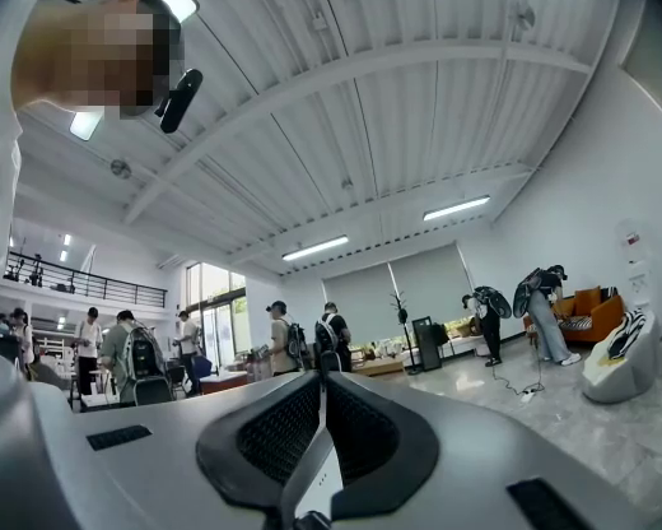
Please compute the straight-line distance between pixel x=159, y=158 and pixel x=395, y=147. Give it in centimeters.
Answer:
about 244.1 centimeters
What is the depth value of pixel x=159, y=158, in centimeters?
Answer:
about 134.1 centimeters
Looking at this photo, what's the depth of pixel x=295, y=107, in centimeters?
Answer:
about 135.1 centimeters
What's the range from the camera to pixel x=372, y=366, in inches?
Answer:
about 123.8 inches
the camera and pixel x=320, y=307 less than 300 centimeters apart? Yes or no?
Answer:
no
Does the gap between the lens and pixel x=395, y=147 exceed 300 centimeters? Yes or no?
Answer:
no
